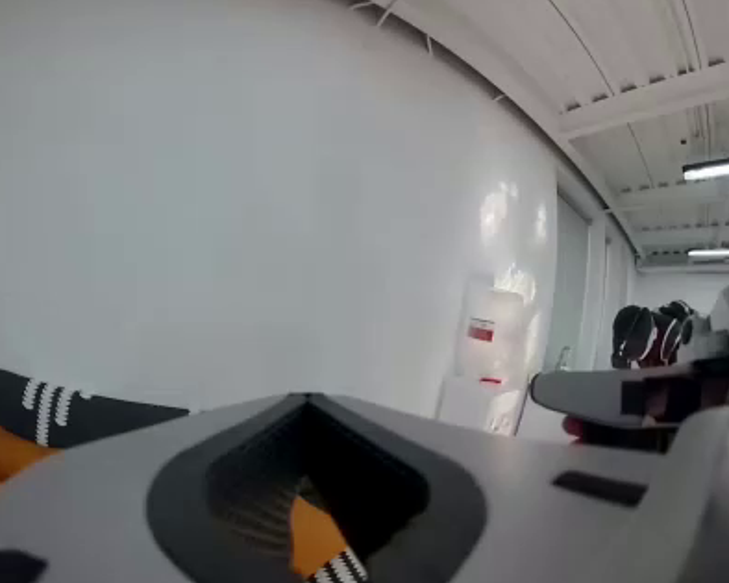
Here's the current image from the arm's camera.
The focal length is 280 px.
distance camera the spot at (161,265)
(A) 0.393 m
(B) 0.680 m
(B)
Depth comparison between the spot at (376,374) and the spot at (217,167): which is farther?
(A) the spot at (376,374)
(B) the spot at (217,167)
(A)
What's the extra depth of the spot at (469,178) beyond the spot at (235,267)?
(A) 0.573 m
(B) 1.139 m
(A)
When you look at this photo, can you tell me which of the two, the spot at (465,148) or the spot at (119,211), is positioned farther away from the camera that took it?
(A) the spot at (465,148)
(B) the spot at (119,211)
(A)
